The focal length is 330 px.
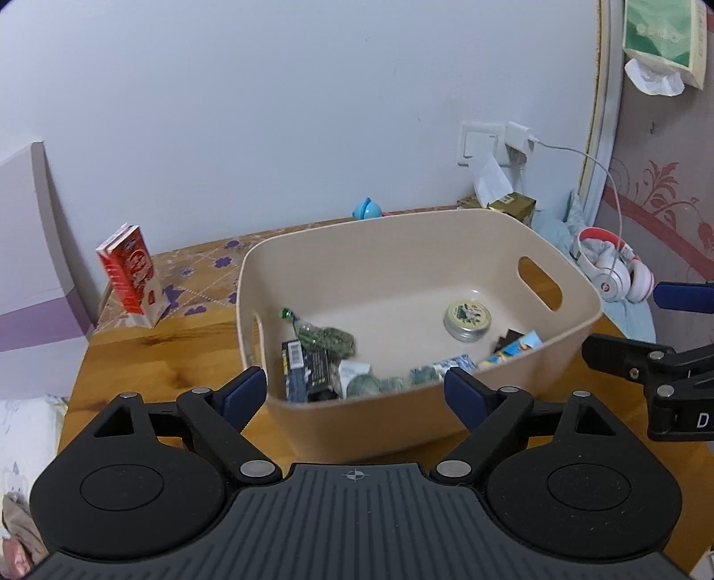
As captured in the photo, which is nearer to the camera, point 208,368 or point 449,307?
point 208,368

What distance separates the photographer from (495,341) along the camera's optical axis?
35.3 cm

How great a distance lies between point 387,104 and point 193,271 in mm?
423

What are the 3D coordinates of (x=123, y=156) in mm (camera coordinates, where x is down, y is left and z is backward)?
(-230, 396, -427)

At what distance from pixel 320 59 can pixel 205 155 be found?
0.242 m

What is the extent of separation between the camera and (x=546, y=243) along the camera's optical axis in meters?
0.303

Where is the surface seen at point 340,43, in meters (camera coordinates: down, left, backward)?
(-0.392, 0.026, -0.417)

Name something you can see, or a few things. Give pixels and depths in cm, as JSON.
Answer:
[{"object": "beige plastic bin", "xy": [446, 241], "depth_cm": 37.1}, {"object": "blue toy", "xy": [368, 209], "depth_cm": 49.9}, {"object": "red carton", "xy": [129, 274], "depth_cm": 33.4}, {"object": "round tin", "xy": [467, 316], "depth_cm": 35.9}, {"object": "plastic bottle", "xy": [328, 337], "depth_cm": 32.4}, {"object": "dark blue box", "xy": [296, 373], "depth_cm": 30.1}]

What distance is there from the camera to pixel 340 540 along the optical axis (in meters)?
0.042

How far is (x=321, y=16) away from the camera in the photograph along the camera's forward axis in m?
0.380

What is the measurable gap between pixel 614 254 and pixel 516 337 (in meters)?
0.418

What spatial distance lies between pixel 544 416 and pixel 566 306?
247mm

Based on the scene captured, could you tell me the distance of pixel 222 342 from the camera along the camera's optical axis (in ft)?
1.209

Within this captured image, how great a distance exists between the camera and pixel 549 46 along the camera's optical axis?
45.8 cm

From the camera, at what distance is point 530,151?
21.31 inches

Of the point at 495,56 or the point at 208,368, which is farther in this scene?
the point at 495,56

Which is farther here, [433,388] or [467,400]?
[433,388]

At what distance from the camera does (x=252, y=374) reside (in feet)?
0.410
